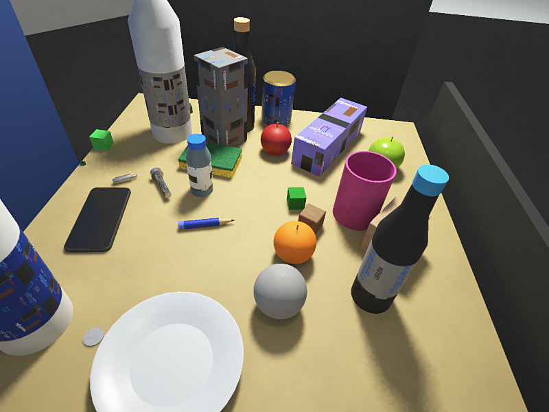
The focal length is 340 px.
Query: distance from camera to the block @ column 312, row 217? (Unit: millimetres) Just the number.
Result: 556
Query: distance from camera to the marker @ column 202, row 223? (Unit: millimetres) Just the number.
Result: 560
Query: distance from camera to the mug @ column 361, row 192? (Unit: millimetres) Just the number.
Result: 529
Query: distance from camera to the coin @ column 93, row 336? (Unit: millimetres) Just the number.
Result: 425
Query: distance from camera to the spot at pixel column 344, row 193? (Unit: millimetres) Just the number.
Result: 555
